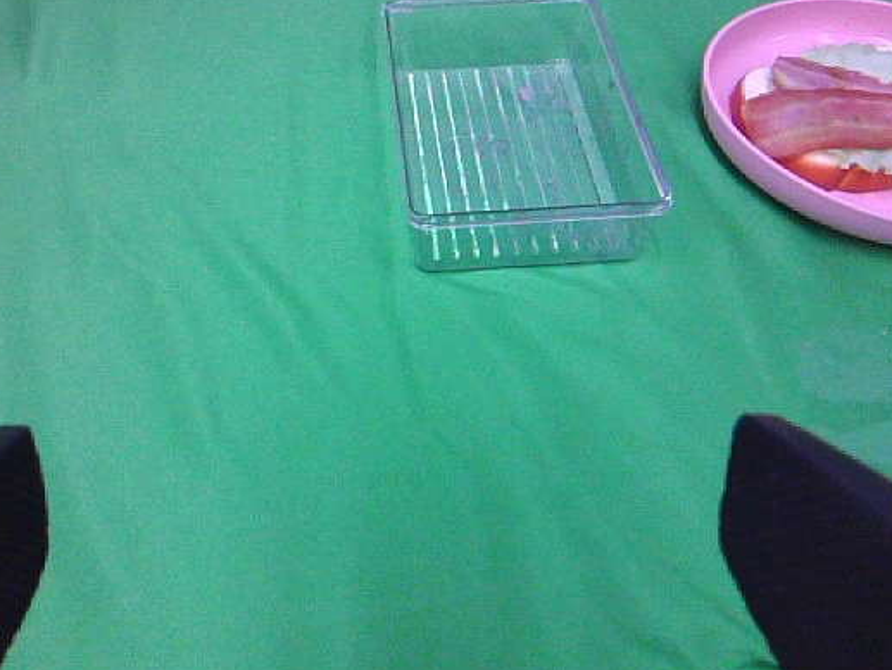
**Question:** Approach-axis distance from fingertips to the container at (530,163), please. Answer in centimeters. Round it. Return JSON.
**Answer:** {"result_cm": 39}

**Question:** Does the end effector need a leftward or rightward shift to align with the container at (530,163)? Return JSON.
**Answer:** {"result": "right"}

